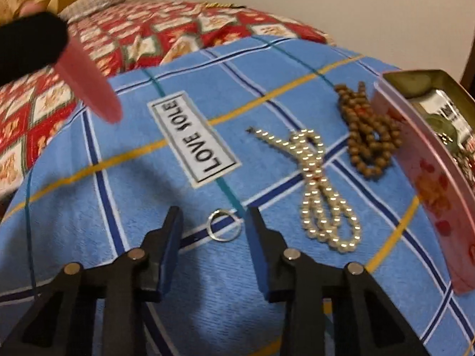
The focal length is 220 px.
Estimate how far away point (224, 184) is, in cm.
13.9
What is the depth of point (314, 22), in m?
1.036
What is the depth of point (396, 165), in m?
0.127
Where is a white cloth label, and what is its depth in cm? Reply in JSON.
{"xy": [194, 139], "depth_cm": 16.6}
